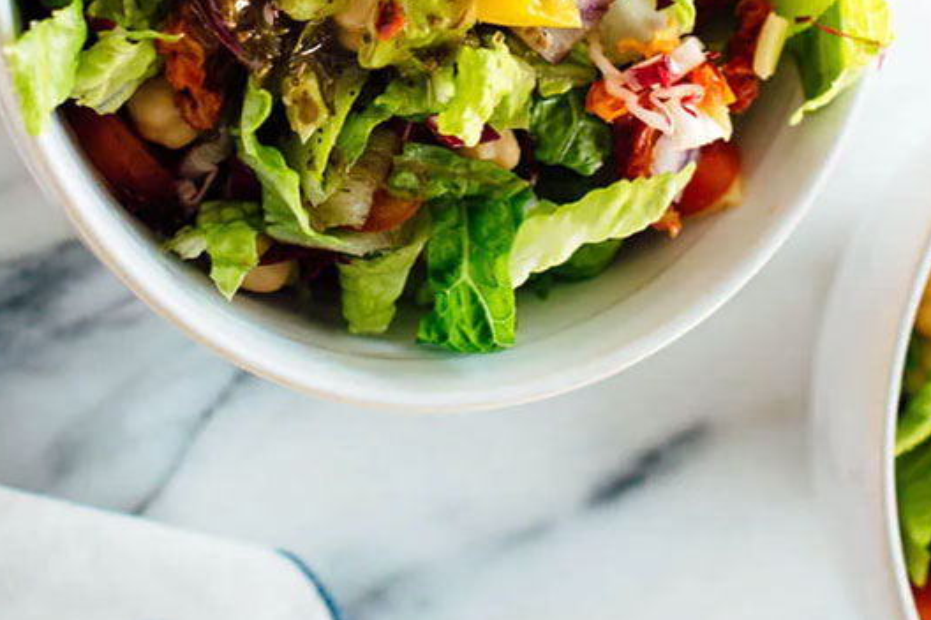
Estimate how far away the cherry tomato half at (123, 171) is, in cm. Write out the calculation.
Edge pixels: (71, 106), (168, 219)
Actual size ~ 2.7 cm
Size in the image = sqrt((168 - 71)**2 + (219 - 106)**2) = 149 px
Focal length ~ 3310 px
Distance from the camera = focal length * actual size / size in the image = 3310 * 2.7 / 149 = 60.0 cm
